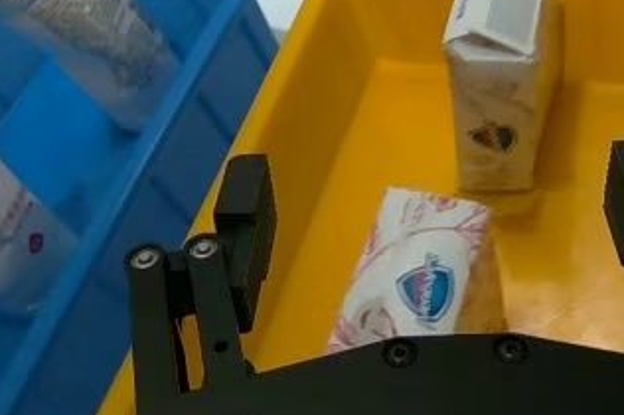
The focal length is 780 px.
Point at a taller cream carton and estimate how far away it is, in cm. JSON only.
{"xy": [498, 56], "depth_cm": 27.0}
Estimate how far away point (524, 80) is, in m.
0.276
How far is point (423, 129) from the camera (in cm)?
38.3
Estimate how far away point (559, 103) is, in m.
0.375
